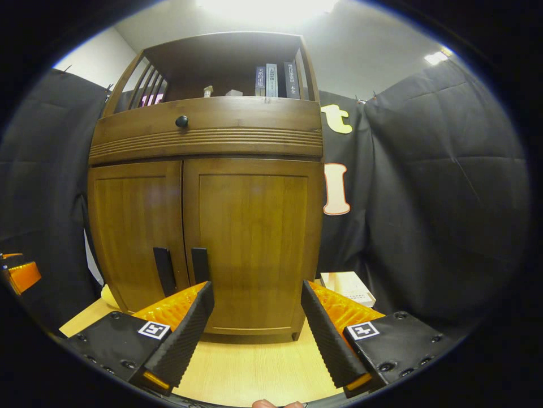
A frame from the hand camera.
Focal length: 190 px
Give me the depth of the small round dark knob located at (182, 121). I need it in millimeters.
287 mm
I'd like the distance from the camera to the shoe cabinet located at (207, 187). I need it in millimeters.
327 mm
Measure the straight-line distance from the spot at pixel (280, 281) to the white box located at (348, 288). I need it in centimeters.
43.1 cm
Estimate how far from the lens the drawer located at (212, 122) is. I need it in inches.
12.4 in
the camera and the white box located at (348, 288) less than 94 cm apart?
yes
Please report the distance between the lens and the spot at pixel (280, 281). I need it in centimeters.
37.6 cm
